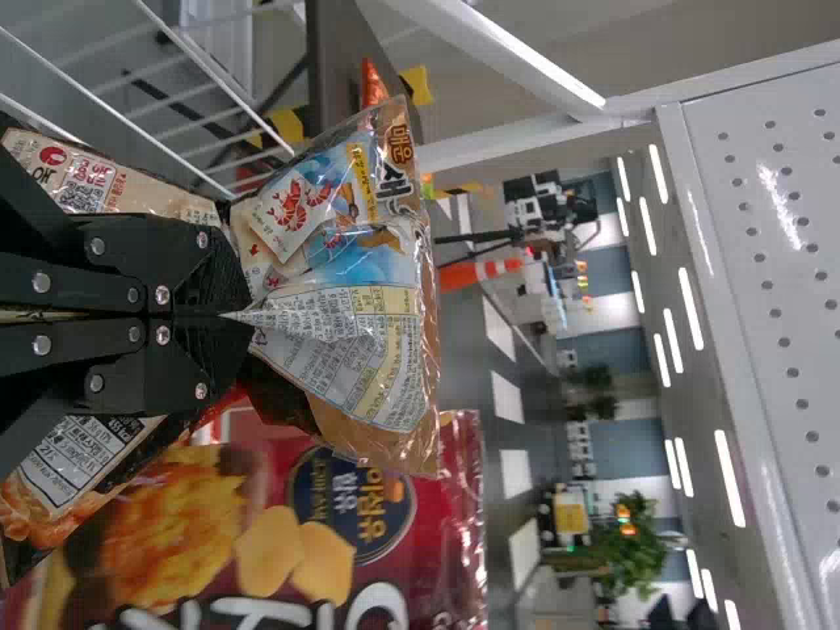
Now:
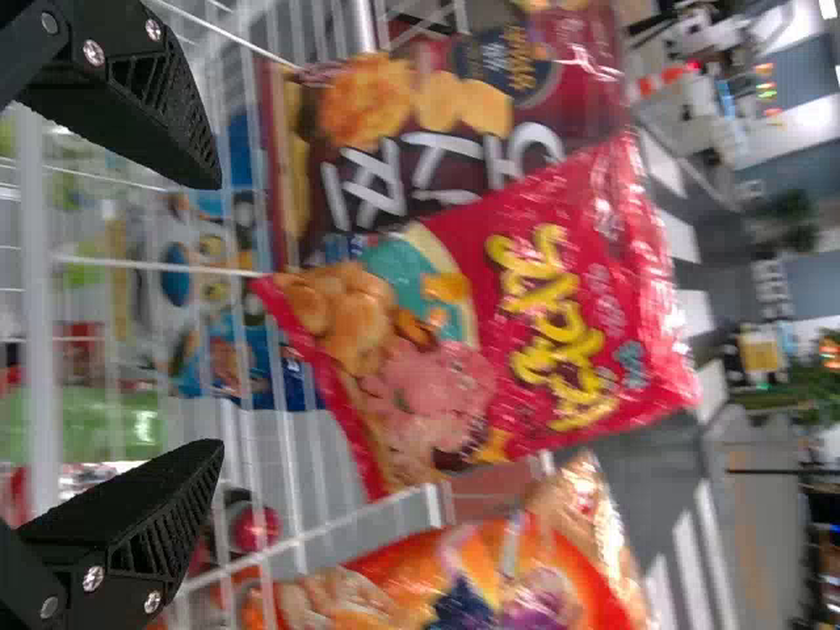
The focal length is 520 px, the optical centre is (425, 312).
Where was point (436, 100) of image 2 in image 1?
[265, 549]
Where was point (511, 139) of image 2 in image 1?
[348, 607]
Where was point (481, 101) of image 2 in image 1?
[319, 554]
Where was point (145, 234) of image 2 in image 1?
out of view
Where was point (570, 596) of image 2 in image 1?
out of view
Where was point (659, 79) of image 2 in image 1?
[502, 265]
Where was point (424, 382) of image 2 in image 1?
out of view
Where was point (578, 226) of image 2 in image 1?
out of view
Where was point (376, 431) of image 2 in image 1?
out of view
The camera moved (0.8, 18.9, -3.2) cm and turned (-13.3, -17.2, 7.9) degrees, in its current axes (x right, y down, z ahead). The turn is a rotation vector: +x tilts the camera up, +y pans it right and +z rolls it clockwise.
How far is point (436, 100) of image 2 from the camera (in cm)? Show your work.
Match in image 1: (265, 549)
Lens distortion: small
Corrected for the turn = (265, 549) rotated by (13.3, 17.2, -7.9) degrees = (454, 416)
Disparity in y = 416 - 100 = 316 px
Pixels from centre = 416 - 312 = 104 px
Depth = (focal length * move down - pixels from centre * move ahead) / disparity = (520 * 18.9 - 104 * (-3.2)) / 316 = (9828 - (-332.8)) / 316 = 10160.8 / 316 = 32.2 cm
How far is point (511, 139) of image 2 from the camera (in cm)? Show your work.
Match in image 1: (348, 607)
Lens distortion: small
Corrected for the turn = (348, 607) rotated by (13.3, 17.2, -7.9) degrees = (535, 462)
Disparity in y = 462 - 139 = 323 px
Pixels from centre = 462 - 312 = 150 px
Depth = (focal length * move down - pixels from centre * move ahead) / disparity = (520 * 18.9 - 150 * (-3.2)) / 323 = (9828 - (-480)) / 323 = 10308 / 323 = 31.9 cm
